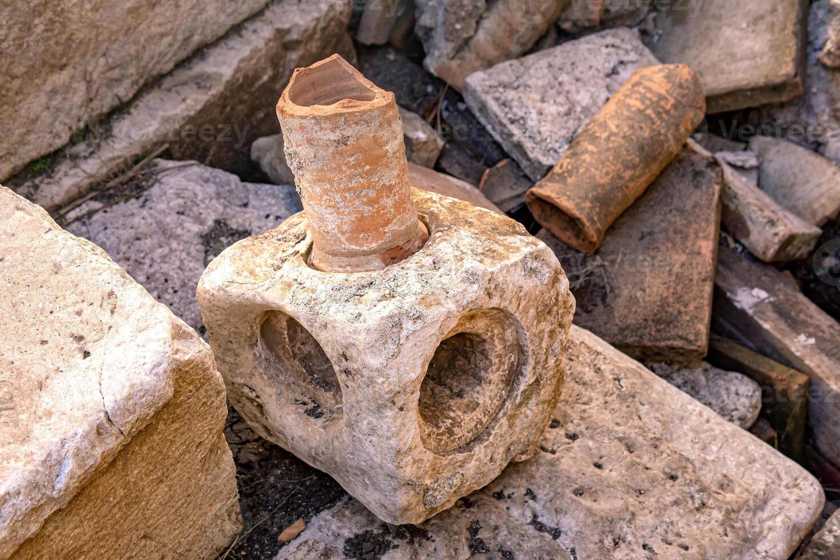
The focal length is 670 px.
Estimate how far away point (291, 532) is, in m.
2.014
